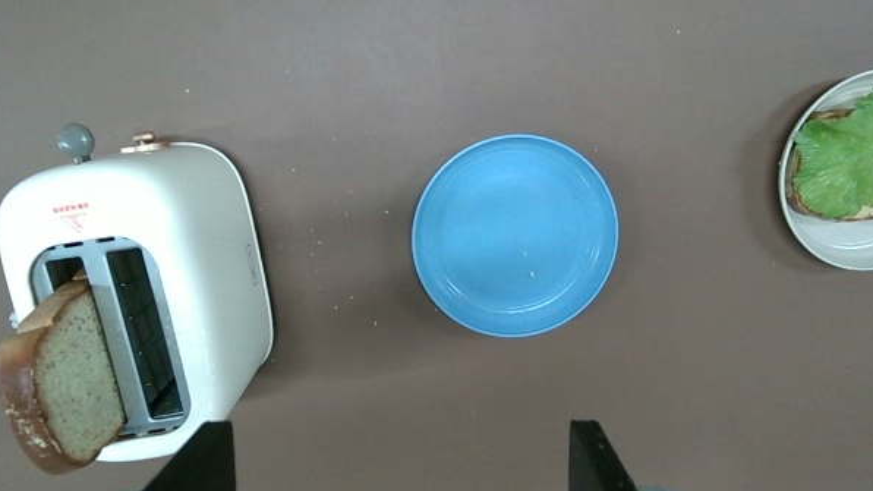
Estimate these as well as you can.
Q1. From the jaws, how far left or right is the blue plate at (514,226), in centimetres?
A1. right by 8.3 centimetres

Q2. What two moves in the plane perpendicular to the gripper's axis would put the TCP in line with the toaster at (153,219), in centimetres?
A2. left by 18.6 centimetres, up by 4.1 centimetres

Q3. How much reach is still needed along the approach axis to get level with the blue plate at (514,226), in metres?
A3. 0.394 metres

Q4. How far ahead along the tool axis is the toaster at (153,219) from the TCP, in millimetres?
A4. 225 millimetres

